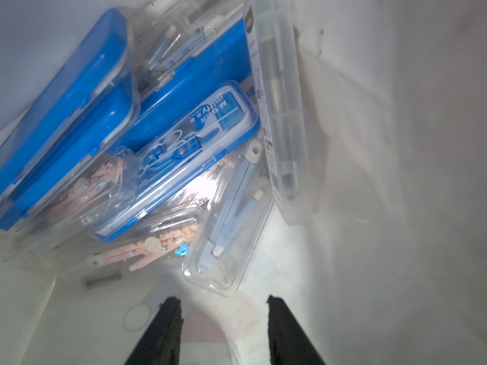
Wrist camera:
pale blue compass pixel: [229, 222]
